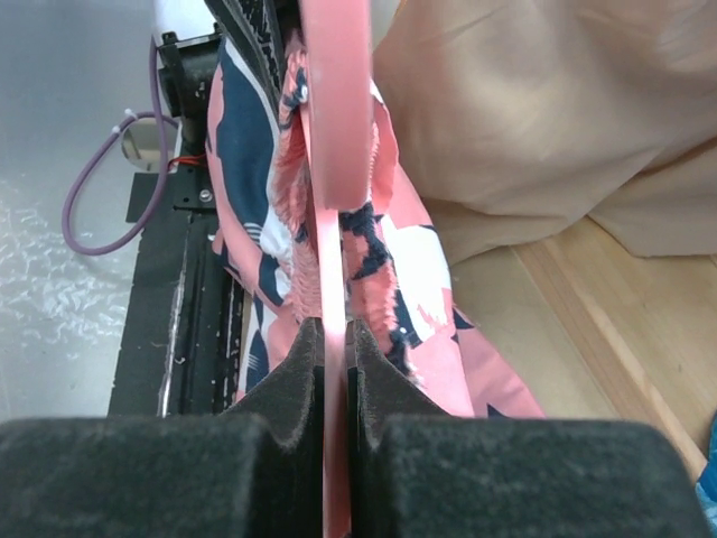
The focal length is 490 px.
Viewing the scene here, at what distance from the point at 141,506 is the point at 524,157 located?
397 millimetres

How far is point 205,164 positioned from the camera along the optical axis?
0.542 meters

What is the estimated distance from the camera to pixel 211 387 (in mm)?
442

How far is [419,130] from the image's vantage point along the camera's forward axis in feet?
1.222

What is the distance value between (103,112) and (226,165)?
436 millimetres

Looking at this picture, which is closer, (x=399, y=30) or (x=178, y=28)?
(x=399, y=30)

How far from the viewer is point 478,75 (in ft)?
1.067

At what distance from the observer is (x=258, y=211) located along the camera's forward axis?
0.731 ft

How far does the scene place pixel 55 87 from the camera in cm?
57.8

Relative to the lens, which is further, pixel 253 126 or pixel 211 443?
pixel 253 126

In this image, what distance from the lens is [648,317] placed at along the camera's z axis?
531 millimetres

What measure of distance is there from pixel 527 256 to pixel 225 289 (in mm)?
324

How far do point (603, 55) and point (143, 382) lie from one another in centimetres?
45.8

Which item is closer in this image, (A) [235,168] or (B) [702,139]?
(A) [235,168]

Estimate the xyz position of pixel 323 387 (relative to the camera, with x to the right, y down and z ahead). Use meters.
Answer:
(-0.007, 0.022, 0.091)

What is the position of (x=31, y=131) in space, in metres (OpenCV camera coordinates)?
(-0.376, -0.158, 0.544)

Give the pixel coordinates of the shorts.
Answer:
(397, 265)

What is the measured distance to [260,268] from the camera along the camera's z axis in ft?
0.744
